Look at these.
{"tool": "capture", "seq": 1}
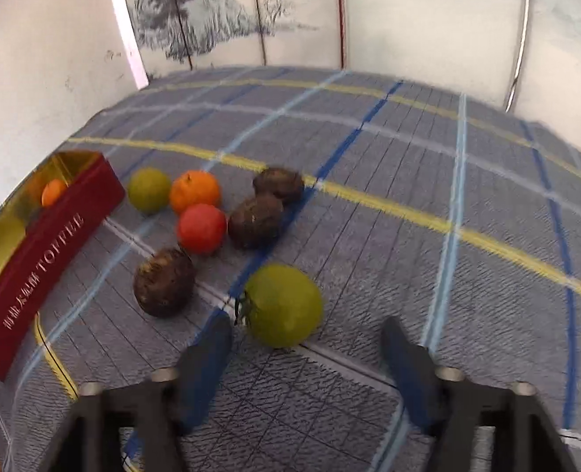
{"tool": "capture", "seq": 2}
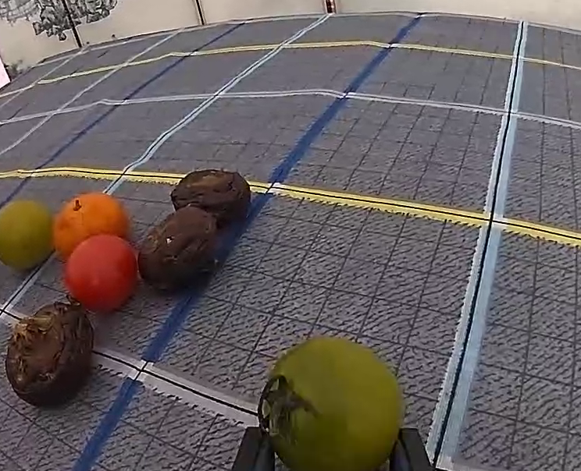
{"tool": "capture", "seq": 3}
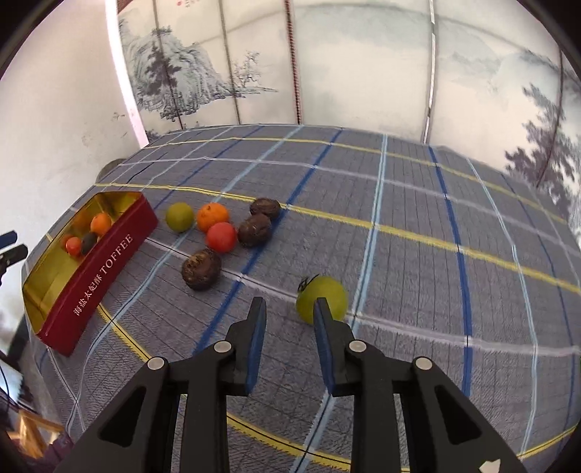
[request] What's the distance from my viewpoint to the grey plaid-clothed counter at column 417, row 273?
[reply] About 182 millimeters.
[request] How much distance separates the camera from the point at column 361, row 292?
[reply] Somewhere near 177 millimeters.
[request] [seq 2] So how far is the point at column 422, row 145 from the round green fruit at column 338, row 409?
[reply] Just about 171 millimeters.
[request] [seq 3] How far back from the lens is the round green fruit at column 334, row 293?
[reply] 139 millimeters from the camera.
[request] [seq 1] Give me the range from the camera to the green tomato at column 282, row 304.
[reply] Estimated at 104 millimeters.
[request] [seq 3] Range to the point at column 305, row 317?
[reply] It's 156 millimeters away.
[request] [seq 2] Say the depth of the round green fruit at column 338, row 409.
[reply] It's 101 millimeters away.
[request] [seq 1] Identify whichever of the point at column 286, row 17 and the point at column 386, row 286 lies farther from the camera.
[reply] It would be the point at column 286, row 17.
